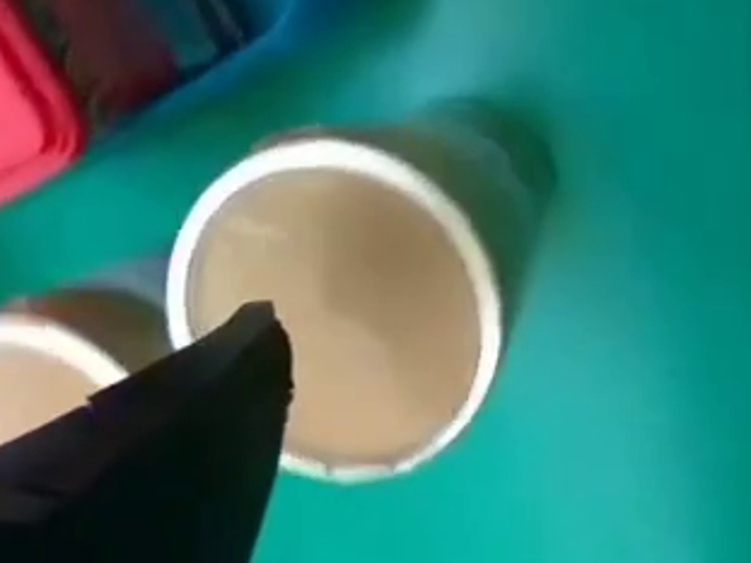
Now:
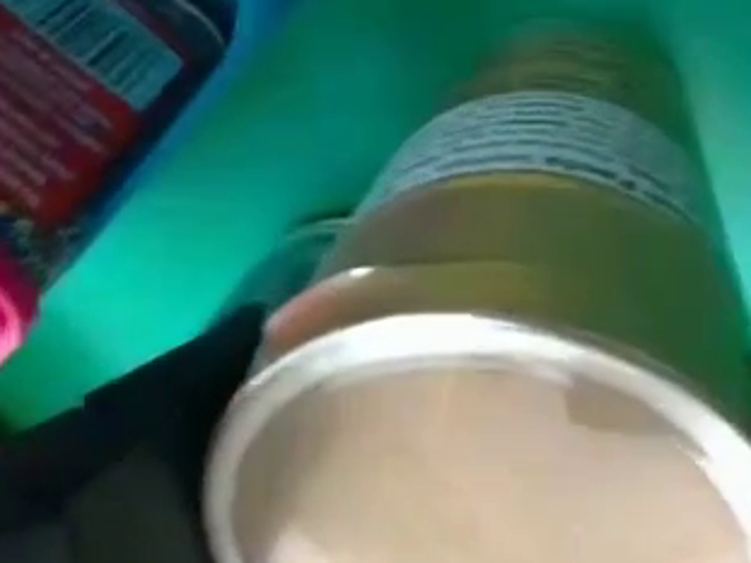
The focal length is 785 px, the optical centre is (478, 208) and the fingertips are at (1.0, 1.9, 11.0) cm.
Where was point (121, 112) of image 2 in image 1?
[169, 61]
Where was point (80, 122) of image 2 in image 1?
[144, 56]
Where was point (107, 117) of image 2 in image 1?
[160, 61]
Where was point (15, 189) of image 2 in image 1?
[97, 77]
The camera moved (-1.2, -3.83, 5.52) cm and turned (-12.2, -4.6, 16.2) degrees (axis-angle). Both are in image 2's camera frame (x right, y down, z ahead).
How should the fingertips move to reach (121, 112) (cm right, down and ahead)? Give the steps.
Same point in image 1: (169, 61)
Lens distortion: small
With the camera's turn undone = (169, 61) rotated by (12.2, 4.6, -16.2) degrees = (173, -24)
Shift in y = -24 - 112 = -136 px
Pixels from centre = -24 - 208 = -232 px
Depth = (focal length * move down - pixels from centre * move ahead) / shift = (785 * (-3.83) - (-232) * 5.52) / (-136) = (-3006.55 - (-1280.64)) / (-136) = -1725.91 / (-136) = 12.7 cm
Right of the camera = (x - centre x) * depth / focal length = (121 - 478) * 12.7 / 785 = -5.8 cm
Down from the camera = (y - centre y) * depth / focal length = (112 - 208) * 12.7 / 785 = -1.6 cm
From the fingertips = (right, down, depth) - fingertips = (-5.8, -1.6, 12.7) - (1.0, 1.9, 11.0) = (-6.8, -3.5, 1.7) cm
Would the fingertips close on that exact spot? no
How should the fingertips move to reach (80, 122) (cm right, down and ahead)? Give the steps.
Same point in image 1: (144, 56)
Lens distortion: small
With the camera's turn undone = (144, 56) rotated by (12.2, 4.6, -16.2) degrees = (147, -21)
Shift in y = -21 - 122 = -143 px
Pixels from centre = -21 - 208 = -229 px
Depth = (focal length * move down - pixels from centre * move ahead) / shift = (785 * (-3.83) - (-229) * 5.52) / (-143) = (-3006.55 - (-1264.08)) / (-143) = -1742.47 / (-143) = 12.2 cm
Right of the camera = (x - centre x) * depth / focal length = (80 - 478) * 12.2 / 785 = -6.2 cm
Down from the camera = (y - centre y) * depth / focal length = (122 - 208) * 12.2 / 785 = -1.3 cm
From the fingertips = (right, down, depth) - fingertips = (-6.2, -1.3, 12.2) - (1.0, 1.9, 11.0) = (-7.2, -3.2, 1.2) cm
Would the fingertips close on that exact spot? no
